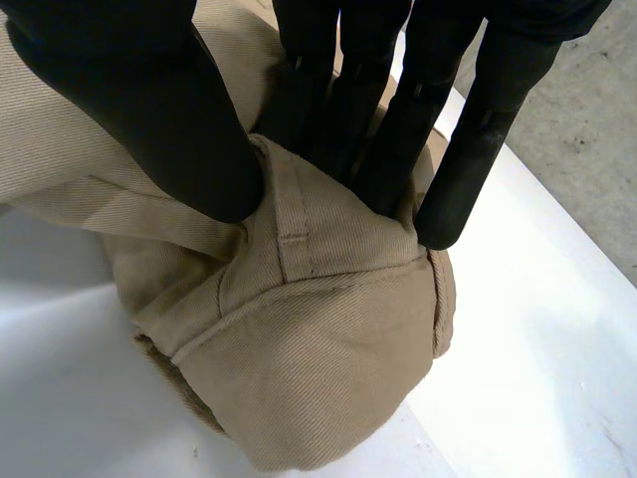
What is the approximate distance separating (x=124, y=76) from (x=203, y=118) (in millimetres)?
17

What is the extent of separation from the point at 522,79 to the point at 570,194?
58.8 centimetres

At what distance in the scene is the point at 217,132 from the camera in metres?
0.081

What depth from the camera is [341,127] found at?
0.431ft

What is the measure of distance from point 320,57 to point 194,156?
0.224 ft

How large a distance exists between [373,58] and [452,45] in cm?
2.5

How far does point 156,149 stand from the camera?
77 mm

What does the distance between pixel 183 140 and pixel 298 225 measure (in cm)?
4.0

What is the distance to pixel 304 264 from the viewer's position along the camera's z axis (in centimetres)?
10.7

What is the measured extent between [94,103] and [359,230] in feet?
0.232

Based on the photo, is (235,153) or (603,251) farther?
(603,251)

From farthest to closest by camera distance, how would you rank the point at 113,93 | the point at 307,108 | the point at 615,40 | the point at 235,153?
the point at 615,40 → the point at 307,108 → the point at 235,153 → the point at 113,93

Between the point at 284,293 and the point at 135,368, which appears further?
the point at 135,368

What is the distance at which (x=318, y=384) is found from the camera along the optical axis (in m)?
0.114

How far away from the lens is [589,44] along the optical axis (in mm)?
533

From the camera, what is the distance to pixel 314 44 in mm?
123

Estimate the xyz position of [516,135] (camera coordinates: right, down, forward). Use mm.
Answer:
(320, -159, 619)

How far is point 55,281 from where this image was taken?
0.171 metres

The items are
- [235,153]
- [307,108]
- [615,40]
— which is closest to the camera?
[235,153]

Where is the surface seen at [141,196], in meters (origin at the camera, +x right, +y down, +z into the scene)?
(-0.060, -0.013, 0.135)

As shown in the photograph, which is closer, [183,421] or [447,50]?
[447,50]

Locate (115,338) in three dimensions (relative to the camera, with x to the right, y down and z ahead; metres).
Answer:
(-0.088, 0.045, 0.172)

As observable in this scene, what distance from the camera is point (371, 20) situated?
0.117 m
